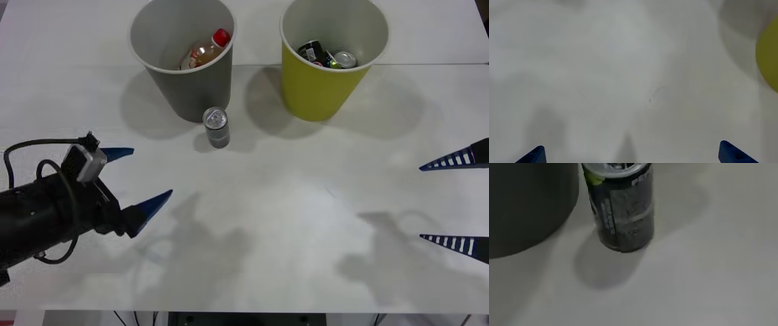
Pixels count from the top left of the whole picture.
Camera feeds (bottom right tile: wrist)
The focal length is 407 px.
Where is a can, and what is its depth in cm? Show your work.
Pixel: (618, 186)
Opposite edges: (588, 189), (651, 187)
Size in pixels = sqrt((651 - 588)**2 + (189 - 187)**2) = 63 px
True size ~ 4.8 cm
Depth = focal length * true size / size in pixels = 407 * 4.8 / 63 = 31.0 cm
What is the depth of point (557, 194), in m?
0.344
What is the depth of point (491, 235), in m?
0.330
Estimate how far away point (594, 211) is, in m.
0.327
